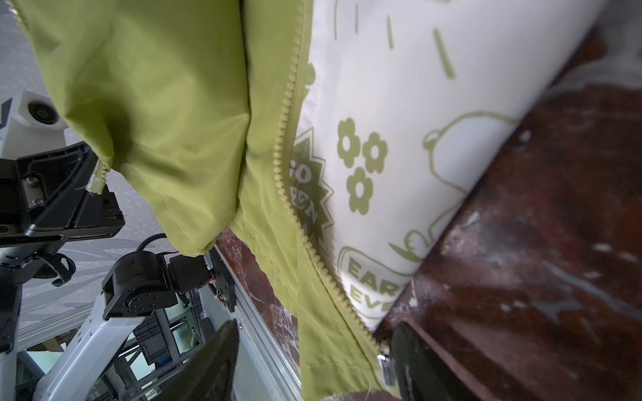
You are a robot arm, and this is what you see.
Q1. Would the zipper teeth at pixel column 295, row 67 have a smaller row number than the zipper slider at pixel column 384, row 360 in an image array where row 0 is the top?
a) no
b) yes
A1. b

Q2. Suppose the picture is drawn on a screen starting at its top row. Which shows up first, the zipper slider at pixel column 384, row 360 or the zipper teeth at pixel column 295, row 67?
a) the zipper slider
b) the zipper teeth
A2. b

